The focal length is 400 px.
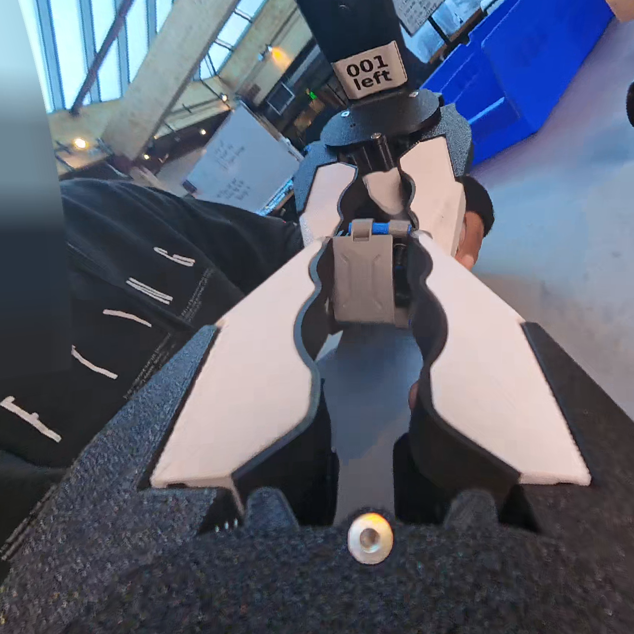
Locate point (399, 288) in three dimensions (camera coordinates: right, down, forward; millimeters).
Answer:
(32, -11, 147)

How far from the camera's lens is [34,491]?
8.79 inches

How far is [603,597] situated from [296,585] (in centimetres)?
3.6

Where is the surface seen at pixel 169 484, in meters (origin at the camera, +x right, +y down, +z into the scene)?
(-0.021, 0.025, 0.069)

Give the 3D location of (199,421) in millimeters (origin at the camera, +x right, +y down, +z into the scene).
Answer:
(-20, 18, 77)

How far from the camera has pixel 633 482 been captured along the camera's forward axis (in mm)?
58

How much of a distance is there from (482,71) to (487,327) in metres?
0.663

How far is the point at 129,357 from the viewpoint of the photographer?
0.287 metres

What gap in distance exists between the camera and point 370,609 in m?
0.049

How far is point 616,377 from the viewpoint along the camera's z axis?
143 millimetres

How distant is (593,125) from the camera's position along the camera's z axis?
284 millimetres

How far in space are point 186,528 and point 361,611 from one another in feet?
0.089

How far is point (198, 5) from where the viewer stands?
4.738 m

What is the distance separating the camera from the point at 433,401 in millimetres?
74

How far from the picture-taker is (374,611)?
49mm

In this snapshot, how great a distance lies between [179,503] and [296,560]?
0.069 feet

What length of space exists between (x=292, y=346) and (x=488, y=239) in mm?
264
